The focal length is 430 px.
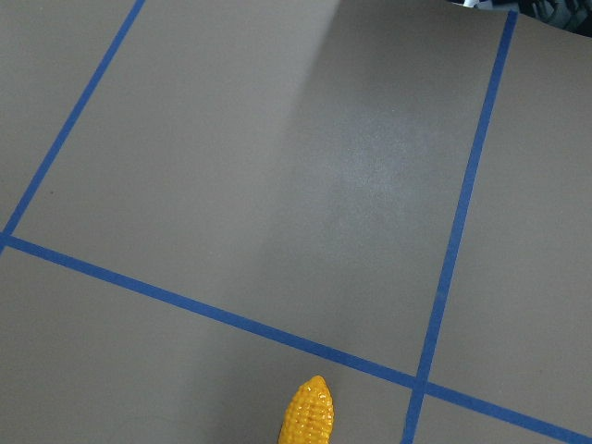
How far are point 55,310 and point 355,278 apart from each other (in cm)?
27.1

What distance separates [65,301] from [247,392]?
18.3cm

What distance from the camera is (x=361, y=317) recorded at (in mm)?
376

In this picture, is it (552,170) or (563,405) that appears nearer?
(563,405)

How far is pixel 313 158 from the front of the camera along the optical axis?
1.380 ft

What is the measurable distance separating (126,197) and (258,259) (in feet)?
0.469

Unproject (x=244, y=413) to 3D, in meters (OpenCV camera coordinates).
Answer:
(-0.043, 0.161, 0.354)

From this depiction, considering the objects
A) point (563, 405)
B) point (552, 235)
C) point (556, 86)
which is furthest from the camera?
point (556, 86)

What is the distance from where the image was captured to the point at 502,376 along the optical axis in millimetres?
360

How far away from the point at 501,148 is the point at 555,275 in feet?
0.425

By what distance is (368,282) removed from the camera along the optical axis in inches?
15.14

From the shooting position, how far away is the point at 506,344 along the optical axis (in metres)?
0.367

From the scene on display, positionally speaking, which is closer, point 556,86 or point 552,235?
point 552,235

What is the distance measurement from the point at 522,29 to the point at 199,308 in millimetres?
446

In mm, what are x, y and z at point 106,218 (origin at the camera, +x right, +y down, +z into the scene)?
(-180, -2, 405)

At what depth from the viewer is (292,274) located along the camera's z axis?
0.388 metres

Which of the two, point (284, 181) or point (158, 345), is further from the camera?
point (284, 181)

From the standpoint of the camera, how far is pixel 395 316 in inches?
14.78

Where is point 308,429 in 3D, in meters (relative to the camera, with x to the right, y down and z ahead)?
(0.009, 0.155, 0.315)

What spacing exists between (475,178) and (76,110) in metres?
0.408

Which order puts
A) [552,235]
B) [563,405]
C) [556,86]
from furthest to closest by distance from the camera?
1. [556,86]
2. [552,235]
3. [563,405]

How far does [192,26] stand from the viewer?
0.469 meters

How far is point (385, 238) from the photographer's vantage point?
0.396 metres
